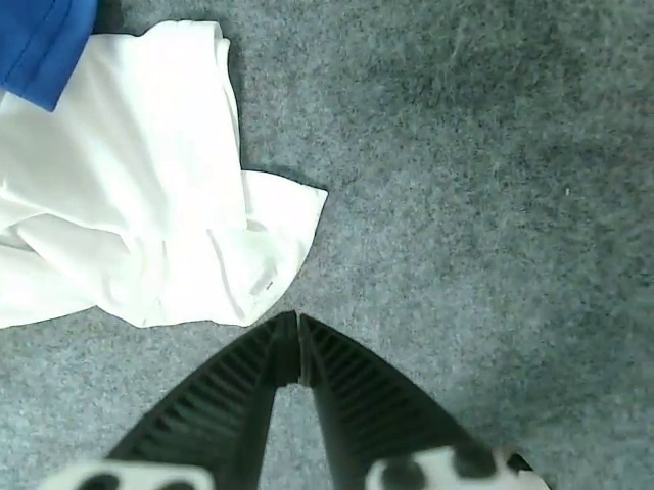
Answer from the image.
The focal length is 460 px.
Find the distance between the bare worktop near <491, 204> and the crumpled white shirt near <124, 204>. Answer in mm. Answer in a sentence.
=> It comes to 164 millimeters.
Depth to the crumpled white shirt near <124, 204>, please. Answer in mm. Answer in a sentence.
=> It's 196 millimeters away.
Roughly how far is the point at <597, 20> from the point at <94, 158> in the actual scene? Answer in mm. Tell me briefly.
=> About 219 millimeters apart.
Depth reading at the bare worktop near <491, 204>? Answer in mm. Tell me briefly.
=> 217 millimeters or so.
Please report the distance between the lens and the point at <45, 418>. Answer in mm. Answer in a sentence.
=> The depth is 262 millimeters.
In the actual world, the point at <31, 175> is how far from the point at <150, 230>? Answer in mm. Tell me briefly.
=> Roughly 50 millimeters in a straight line.
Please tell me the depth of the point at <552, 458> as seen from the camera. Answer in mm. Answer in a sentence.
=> It's roughly 247 millimeters from the lens.
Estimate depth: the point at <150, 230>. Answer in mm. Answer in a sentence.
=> It's roughly 203 millimeters from the lens.
